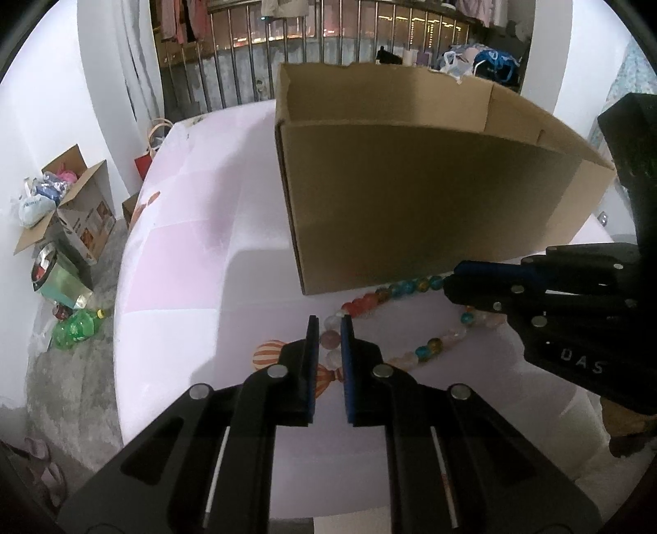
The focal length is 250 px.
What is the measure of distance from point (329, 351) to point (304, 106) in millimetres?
253

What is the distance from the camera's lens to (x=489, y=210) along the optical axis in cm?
12.2

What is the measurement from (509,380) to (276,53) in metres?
2.38

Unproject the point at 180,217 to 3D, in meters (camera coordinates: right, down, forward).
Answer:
(-0.151, -0.045, 0.216)

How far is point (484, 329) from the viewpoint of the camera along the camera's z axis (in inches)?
5.62

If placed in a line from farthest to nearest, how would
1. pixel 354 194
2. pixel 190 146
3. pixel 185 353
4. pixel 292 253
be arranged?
1. pixel 190 146
2. pixel 292 253
3. pixel 185 353
4. pixel 354 194

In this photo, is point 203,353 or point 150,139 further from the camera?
point 150,139

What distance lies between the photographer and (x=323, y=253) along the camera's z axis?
0.425ft

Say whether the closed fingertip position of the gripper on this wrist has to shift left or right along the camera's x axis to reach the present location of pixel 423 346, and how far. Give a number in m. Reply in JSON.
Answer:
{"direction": "right", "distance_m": 0.055}

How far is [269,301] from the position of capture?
0.16 metres

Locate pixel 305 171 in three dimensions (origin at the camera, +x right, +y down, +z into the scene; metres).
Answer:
(-0.010, -0.034, 0.090)

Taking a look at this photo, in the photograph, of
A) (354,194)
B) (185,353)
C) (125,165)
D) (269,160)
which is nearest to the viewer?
(354,194)

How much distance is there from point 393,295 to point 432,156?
0.312ft

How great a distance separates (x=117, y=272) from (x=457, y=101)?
3.804 feet

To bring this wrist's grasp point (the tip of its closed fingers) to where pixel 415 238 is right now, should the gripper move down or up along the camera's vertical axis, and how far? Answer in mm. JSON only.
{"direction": "up", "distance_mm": 48}

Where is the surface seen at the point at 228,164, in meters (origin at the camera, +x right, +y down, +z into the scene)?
(-0.126, -0.120, 0.274)

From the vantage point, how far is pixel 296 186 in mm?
95

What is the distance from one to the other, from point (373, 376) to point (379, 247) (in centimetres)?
7.6

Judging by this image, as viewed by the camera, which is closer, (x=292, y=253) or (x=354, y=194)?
(x=354, y=194)

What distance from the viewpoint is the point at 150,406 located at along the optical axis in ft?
0.37

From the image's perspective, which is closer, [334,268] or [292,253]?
[334,268]

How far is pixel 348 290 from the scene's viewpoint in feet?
0.54

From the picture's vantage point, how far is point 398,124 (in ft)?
0.26

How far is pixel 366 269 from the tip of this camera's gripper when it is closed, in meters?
0.04

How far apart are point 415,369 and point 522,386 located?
81mm

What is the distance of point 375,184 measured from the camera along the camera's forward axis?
99 millimetres

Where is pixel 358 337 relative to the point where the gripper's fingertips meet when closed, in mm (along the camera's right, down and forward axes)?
(16, 10, 14)
